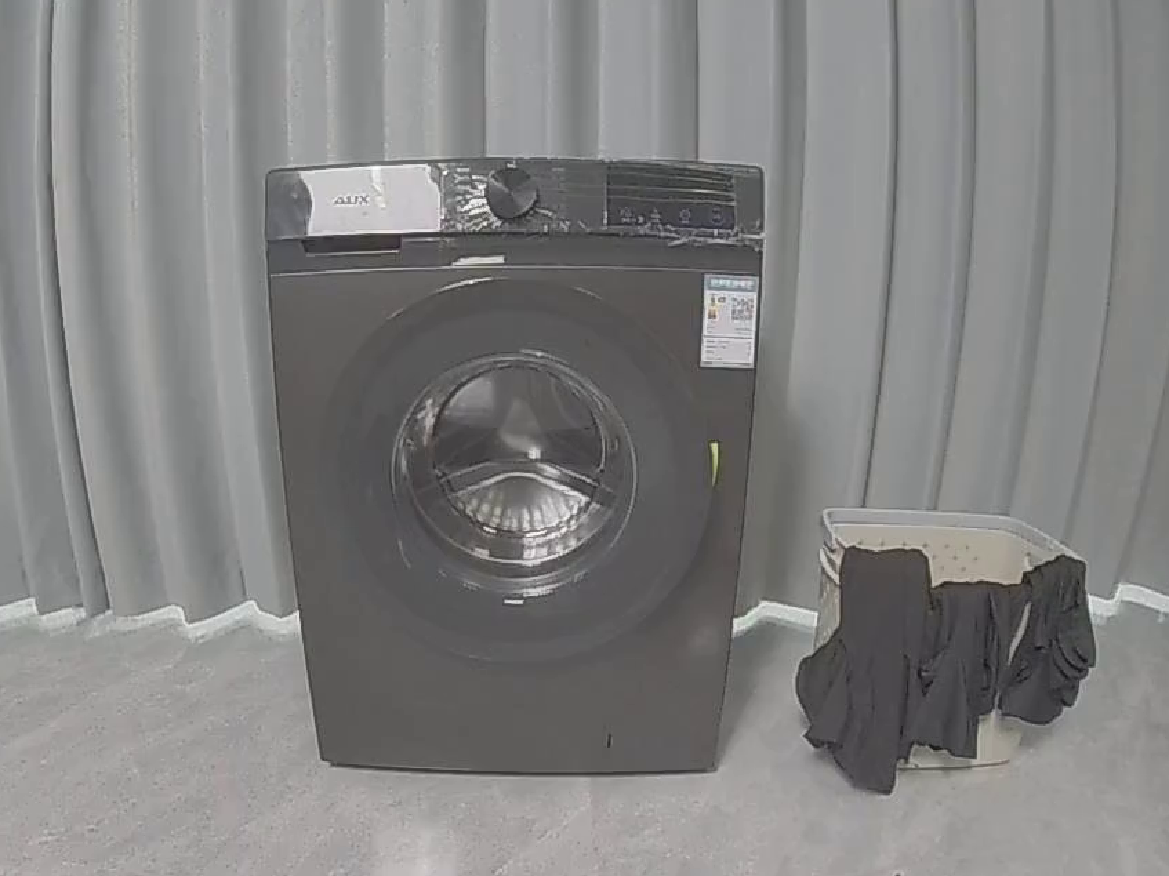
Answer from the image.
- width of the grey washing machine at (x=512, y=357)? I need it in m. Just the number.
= 0.586
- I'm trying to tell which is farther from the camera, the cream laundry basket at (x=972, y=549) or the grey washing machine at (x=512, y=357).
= cream laundry basket
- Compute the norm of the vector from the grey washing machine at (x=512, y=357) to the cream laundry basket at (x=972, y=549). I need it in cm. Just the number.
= 87.7
